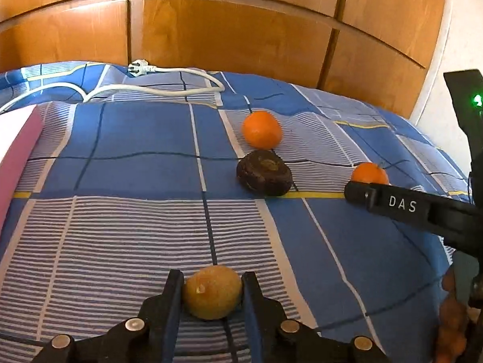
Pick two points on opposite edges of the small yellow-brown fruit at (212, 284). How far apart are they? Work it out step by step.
Actual size: about 2.5 cm
Endpoints: (212, 265), (212, 320)
Size in pixels = 320 - 265 = 55 px
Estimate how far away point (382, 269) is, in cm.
13.7
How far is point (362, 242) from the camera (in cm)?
15.4
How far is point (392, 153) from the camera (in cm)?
26.8
